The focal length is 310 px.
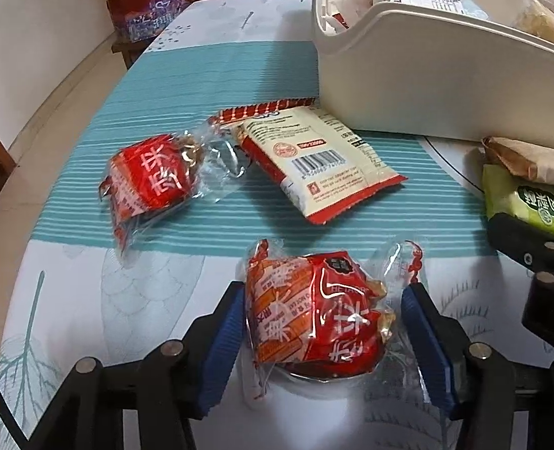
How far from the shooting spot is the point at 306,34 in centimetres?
27.5

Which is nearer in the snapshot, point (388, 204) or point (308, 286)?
point (308, 286)

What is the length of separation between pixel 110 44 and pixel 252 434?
2695mm

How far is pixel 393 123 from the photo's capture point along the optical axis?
0.168 meters

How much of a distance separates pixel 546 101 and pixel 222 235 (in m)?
0.202

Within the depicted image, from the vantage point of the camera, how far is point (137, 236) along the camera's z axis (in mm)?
152

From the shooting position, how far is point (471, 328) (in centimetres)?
11.2

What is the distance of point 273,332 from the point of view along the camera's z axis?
0.093 metres

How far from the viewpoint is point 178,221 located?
0.156 m

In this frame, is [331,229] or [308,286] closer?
[308,286]

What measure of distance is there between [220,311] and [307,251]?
0.059 meters

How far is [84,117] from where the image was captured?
140.5 centimetres

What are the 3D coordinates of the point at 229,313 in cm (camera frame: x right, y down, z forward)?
(-1.5, 2.7, 9.3)

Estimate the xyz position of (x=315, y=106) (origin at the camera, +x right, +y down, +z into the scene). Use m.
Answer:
(0.021, -0.070, 0.174)

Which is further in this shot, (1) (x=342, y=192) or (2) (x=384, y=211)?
(2) (x=384, y=211)

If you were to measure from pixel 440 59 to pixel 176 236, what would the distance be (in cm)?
15.9

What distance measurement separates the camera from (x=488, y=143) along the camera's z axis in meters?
0.151
